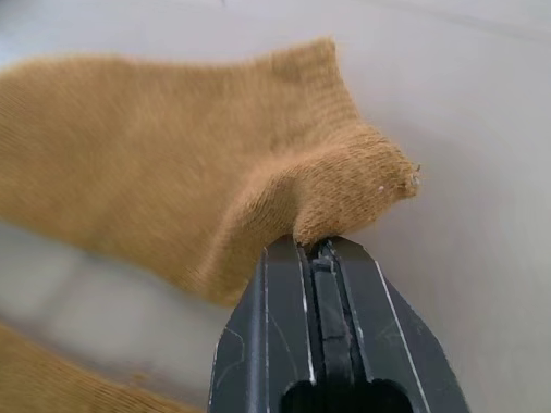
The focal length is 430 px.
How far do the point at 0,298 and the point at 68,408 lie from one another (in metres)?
0.045

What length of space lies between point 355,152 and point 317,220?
0.017 metres

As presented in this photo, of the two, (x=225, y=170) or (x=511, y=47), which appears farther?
(x=511, y=47)

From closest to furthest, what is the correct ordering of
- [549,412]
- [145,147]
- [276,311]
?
1. [276,311]
2. [549,412]
3. [145,147]

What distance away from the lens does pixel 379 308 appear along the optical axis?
66mm

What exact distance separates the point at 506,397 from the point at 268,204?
0.070 metres

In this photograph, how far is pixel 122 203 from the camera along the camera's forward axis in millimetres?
118

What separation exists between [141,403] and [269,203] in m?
0.054

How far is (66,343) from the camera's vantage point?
112 millimetres

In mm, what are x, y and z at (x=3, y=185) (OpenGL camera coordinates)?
(-78, 6, -120)

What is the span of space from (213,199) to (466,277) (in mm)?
68

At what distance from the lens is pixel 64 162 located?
122 mm

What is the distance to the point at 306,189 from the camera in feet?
0.296

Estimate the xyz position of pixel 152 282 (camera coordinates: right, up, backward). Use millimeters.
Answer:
(-32, -20, -112)

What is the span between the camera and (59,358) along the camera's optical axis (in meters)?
0.109

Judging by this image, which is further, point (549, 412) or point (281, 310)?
point (549, 412)

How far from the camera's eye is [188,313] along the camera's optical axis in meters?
0.110

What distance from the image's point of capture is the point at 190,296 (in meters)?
0.108

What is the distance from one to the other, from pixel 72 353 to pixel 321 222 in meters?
0.076

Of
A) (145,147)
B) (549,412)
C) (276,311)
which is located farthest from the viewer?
(145,147)

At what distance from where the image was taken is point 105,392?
0.328 ft

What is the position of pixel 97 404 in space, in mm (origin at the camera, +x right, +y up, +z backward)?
(-41, -46, -98)

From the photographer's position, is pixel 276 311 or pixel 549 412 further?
pixel 549 412
